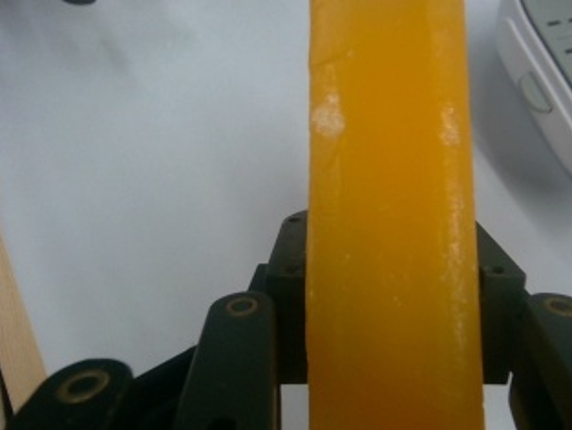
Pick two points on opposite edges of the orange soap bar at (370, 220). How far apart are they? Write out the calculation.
Physical span ≈ 2.9 cm
Edge pixels: (309, 222), (471, 217)
Span in the image = √((471 - 309)² + (222 - 217)²) = 162 px
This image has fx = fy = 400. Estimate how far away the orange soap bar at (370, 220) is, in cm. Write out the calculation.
Distance from the camera = focal length × physical span / span in the image = 400 × 2.9 / 162 = 7.2 cm
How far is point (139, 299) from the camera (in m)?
0.20
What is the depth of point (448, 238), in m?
0.07
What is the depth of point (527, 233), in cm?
20.4
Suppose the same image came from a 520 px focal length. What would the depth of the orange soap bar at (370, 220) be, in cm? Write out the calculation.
Distance from the camera = focal length × physical span / span in the image = 520 × 2.9 / 162 = 9.3 cm
